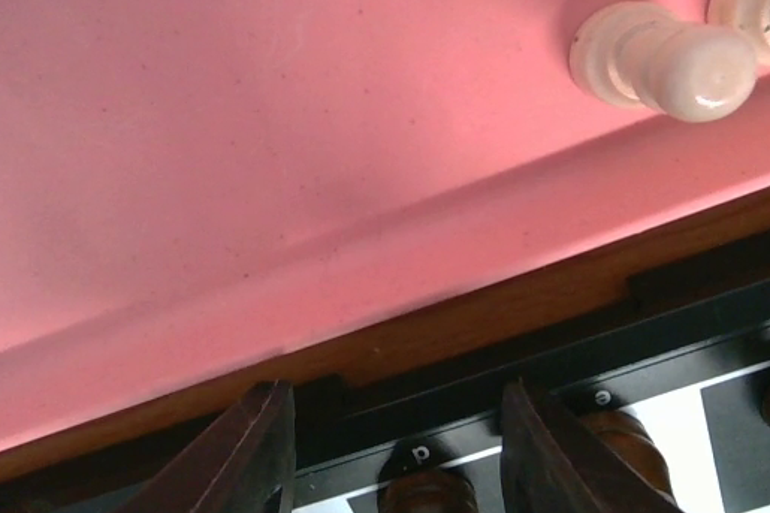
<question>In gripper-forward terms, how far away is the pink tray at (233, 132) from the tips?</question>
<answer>1.6 cm</answer>
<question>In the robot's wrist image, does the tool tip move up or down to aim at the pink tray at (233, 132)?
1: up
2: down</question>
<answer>1</answer>
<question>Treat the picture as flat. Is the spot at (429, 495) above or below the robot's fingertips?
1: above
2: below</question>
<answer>2</answer>
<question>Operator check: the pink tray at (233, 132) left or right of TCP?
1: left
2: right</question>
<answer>1</answer>
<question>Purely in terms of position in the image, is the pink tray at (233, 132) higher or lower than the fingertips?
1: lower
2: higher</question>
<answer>2</answer>
